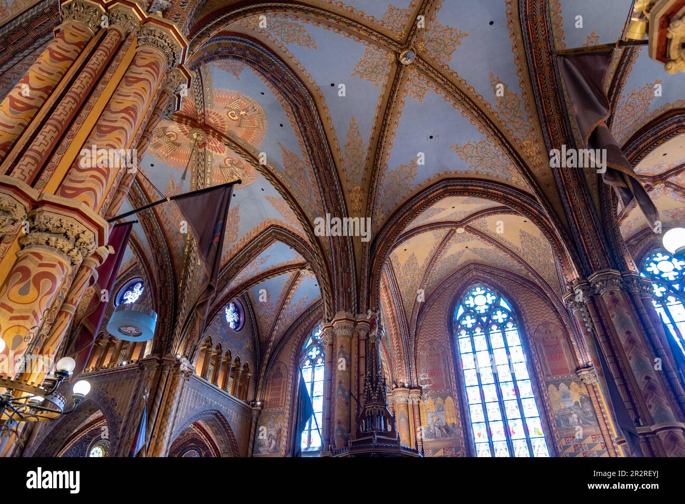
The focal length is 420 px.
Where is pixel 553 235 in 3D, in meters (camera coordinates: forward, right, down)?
(10.30, 5.16, -0.41)

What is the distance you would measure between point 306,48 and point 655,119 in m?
8.48

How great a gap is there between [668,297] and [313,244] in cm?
1154

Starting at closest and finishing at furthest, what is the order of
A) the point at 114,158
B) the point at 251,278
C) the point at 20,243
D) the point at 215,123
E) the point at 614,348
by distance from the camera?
the point at 20,243, the point at 114,158, the point at 614,348, the point at 215,123, the point at 251,278

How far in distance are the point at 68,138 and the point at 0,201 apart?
937mm

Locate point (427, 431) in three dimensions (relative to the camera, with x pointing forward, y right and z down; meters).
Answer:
(14.38, 2.91, 6.15)

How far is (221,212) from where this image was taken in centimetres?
599

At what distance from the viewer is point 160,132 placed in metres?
11.8

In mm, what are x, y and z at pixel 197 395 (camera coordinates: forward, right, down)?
(14156, -4892, 4848)

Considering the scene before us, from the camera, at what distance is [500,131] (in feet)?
35.3

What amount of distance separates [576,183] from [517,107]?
7.72 ft

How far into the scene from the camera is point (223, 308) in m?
16.2

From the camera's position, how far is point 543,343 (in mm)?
14836

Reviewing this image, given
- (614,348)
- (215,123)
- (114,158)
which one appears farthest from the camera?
(215,123)

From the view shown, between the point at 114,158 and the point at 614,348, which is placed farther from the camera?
the point at 614,348

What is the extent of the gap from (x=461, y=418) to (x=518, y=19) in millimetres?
11855

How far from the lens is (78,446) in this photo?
594 inches

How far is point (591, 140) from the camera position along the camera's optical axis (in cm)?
502

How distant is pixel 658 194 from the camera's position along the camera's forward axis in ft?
43.2

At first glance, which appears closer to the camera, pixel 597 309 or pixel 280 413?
pixel 597 309

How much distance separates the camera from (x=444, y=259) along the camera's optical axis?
651 inches

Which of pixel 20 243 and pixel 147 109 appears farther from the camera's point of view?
pixel 147 109
